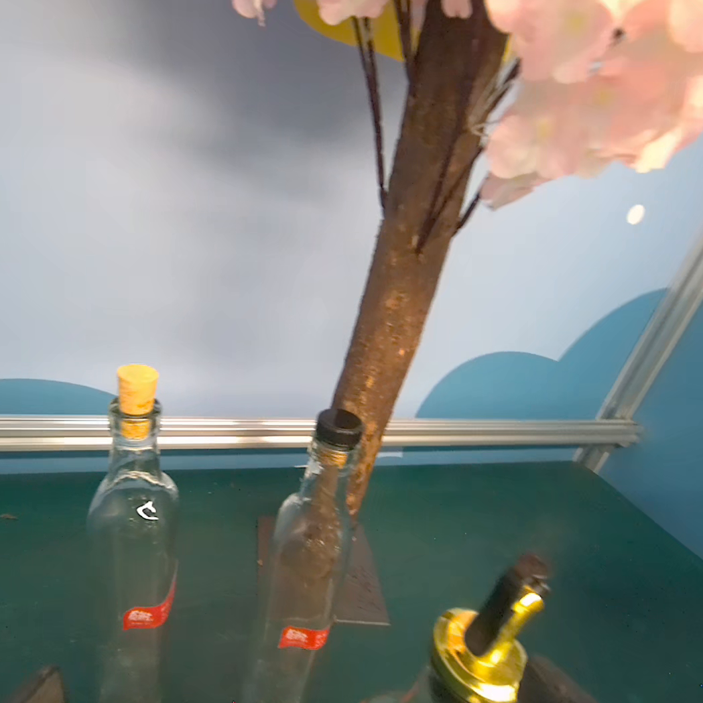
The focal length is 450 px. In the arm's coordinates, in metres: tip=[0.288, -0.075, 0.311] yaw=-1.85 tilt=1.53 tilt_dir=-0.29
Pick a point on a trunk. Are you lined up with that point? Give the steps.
Trunk: at (458, 44)
Spot straight below the gripper: below the picture
Offset right in the picture ≈ 0.068 m
Offset up in the picture ≈ 0.261 m
Picture right, in the arm's axes = (cos(yaw), sin(yaw)) = (cos(-1.85), sin(-1.85)) = (-0.276, -0.961)
Picture up, in the arm's axes = (-sin(yaw), cos(yaw)) = (0.961, -0.276)
Move = offset right * picture right + offset up * picture up = 0.068 * (-0.276, -0.961) + 0.261 * (0.961, -0.276) = (0.232, -0.137) m
New position = tip + move = (0.288, -0.075) + (0.232, -0.137) = (0.520, -0.212) m
Length of the move = sqrt(0.232^2 + (-0.137)^2) = 0.269 m
Lined up (within 0.02 m)? 0.269 >= 0.02, so no
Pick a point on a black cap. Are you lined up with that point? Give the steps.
Black cap: at (530, 571)
Spot straight below the gripper: below the picture
Offset right in the picture ≈ 0.079 m
Offset up in the picture ≈ 0.044 m
Picture right, in the arm's axes = (cos(yaw), sin(yaw)) = (cos(-1.85), sin(-1.85)) = (-0.276, -0.961)
Picture up, in the arm's axes = (-sin(yaw), cos(yaw)) = (0.961, -0.276)
Move = offset right * picture right + offset up * picture up = 0.079 * (-0.276, -0.961) + 0.044 * (0.961, -0.276) = (0.020, -0.088) m
New position = tip + move = (0.288, -0.075) + (0.020, -0.088) = (0.308, -0.163) m
Length of the move = sqrt(0.020^2 + (-0.088)^2) = 0.090 m
Lined up (within 0.02 m)? 0.090 >= 0.02, so no
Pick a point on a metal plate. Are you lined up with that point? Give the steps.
Metal plate: at (360, 600)
Spot straight below the gripper: below the picture
Offset right in the picture ≈ 0.132 m
Offset up in the picture ≈ 0.276 m
Picture right, in the arm's axes = (cos(yaw), sin(yaw)) = (cos(-1.85), sin(-1.85)) = (-0.276, -0.961)
Picture up, in the arm's axes = (-sin(yaw), cos(yaw)) = (0.961, -0.276)
Move = offset right * picture right + offset up * picture up = 0.132 * (-0.276, -0.961) + 0.276 * (0.961, -0.276) = (0.229, -0.203) m
New position = tip + move = (0.288, -0.075) + (0.229, -0.203) = (0.517, -0.278) m
Length of the move = sqrt(0.229^2 + (-0.203)^2) = 0.306 m
Lined up (within 0.02 m)? 0.306 >= 0.02, so no
